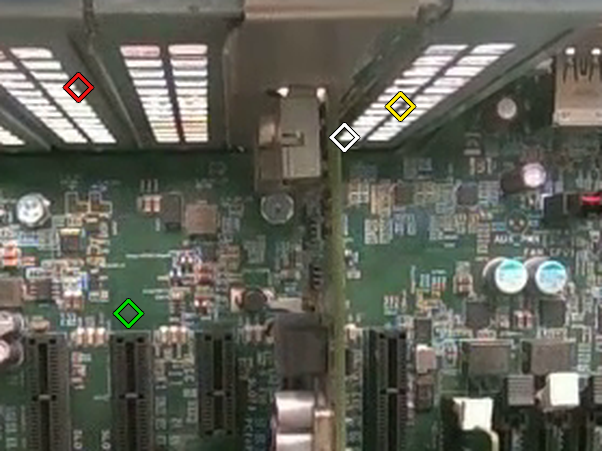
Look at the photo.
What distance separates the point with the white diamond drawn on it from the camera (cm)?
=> Estimated at 19.0 centimeters.
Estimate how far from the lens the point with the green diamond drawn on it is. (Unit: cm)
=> Somewhere near 20.3 centimeters.
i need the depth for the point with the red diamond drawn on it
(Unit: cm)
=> Estimated at 13.4 centimeters.
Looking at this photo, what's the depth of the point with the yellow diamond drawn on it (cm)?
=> Estimated at 16.0 centimeters.
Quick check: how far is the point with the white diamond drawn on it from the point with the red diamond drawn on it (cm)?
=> Looks like 7.2 centimeters.
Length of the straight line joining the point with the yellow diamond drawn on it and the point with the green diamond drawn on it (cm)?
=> I get 8.5 centimeters.
